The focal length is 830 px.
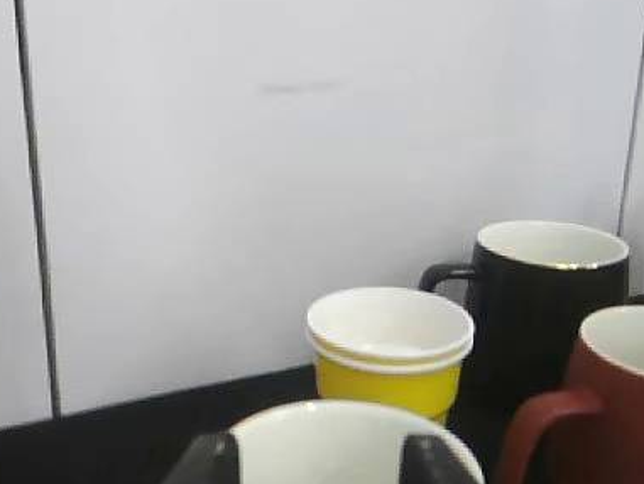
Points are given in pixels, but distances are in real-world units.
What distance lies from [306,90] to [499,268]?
144mm

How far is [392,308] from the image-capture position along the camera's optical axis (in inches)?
15.29

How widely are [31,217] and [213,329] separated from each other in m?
0.12

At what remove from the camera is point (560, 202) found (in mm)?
579

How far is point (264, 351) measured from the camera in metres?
0.49

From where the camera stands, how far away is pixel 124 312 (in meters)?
0.45

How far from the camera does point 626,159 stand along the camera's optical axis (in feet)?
1.97

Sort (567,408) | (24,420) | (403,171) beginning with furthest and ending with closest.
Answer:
1. (403,171)
2. (24,420)
3. (567,408)

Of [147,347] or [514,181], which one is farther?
[514,181]

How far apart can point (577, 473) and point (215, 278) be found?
0.718ft

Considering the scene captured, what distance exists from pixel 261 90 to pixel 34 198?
0.432 ft

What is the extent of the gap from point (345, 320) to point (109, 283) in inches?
5.44

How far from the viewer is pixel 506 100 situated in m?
0.53

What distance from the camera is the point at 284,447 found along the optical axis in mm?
271

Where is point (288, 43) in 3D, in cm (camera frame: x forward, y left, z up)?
(45.3, 1.8, 10.7)

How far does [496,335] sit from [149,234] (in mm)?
196

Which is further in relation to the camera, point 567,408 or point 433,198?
point 433,198

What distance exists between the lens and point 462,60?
51.0cm

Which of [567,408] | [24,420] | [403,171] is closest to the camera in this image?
[567,408]

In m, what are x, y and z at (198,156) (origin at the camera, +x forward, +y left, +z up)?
(0.445, 0.066, 0.046)

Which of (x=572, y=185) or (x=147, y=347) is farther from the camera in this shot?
(x=572, y=185)

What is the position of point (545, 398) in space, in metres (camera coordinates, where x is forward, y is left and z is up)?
(0.334, -0.089, -0.063)

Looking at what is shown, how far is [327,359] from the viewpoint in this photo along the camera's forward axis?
13.44 inches
